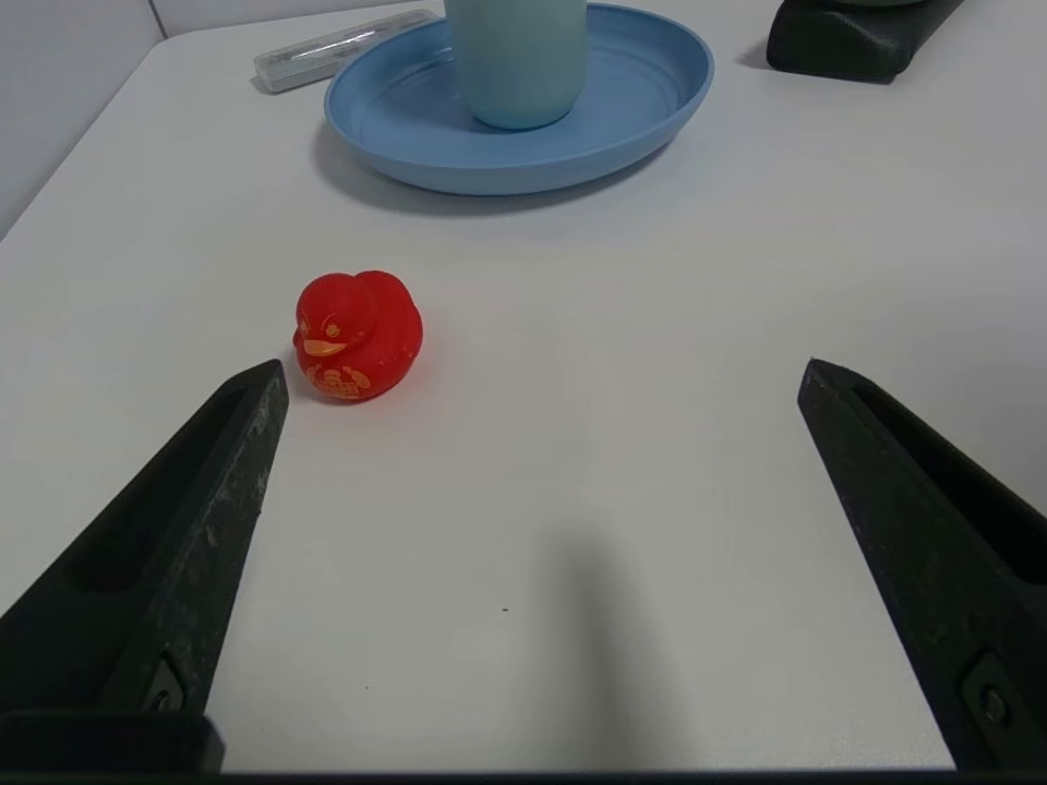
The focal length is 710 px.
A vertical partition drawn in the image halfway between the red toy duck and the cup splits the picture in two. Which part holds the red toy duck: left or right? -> left
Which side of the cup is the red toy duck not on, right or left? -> right
